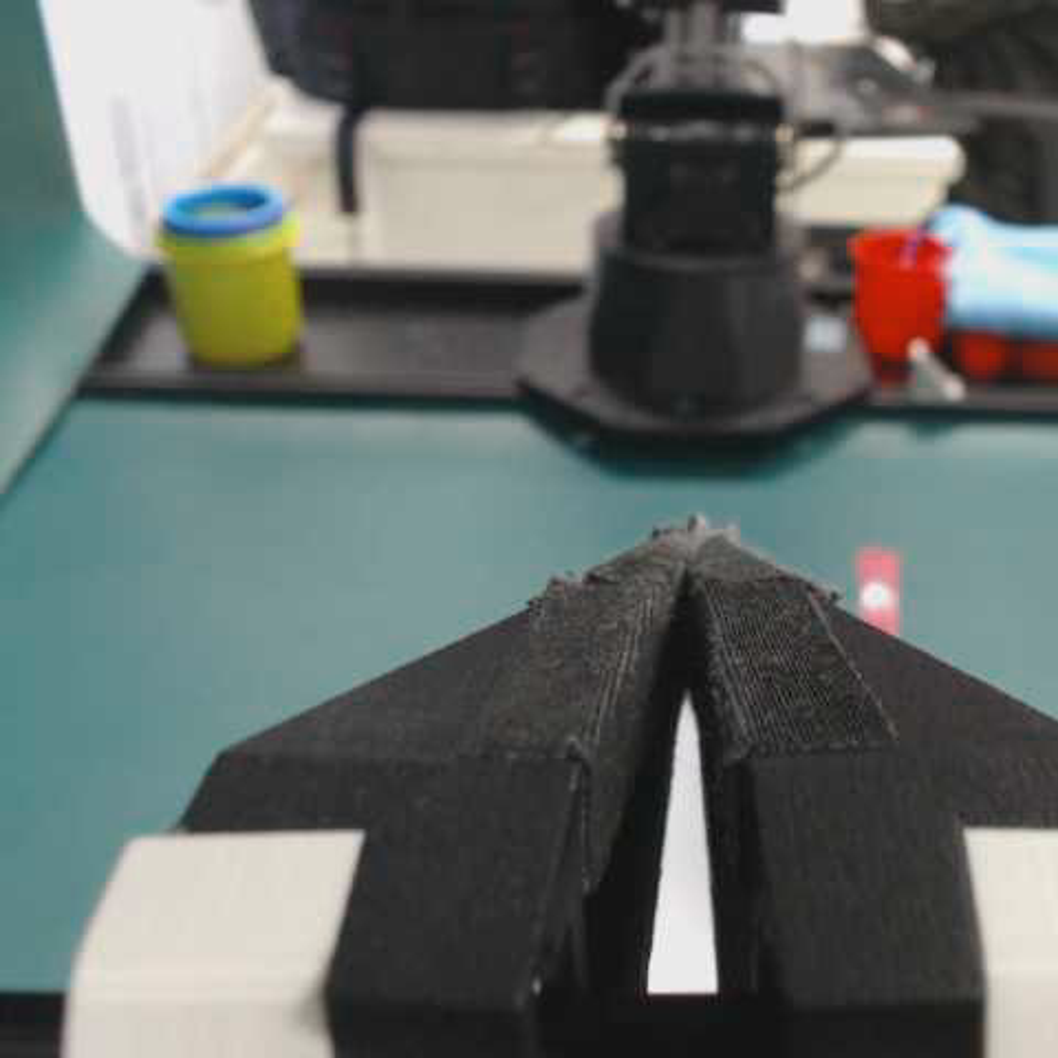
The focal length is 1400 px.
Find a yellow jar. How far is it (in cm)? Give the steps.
Position in the image: (232, 270)
Opposite edges: (226, 186), (235, 369)
Apparent size = √((235 − 226)² + (369 − 186)²) = 183 px
Actual size ≈ 11.4 cm
Distance = focal length × actual size / apparent size = 1400 × 11.4 / 183 = 87.2 cm
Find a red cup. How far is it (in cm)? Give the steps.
Position in the image: (895, 289)
Opposite edges: (854, 304), (942, 304)
Apparent size = 942 − 854 = 88 px
Actual size ≈ 5.7 cm
Distance = focal length × actual size / apparent size = 1400 × 5.7 / 88 = 90.7 cm
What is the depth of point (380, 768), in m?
0.06
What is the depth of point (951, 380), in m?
0.82
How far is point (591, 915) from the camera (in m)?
0.07
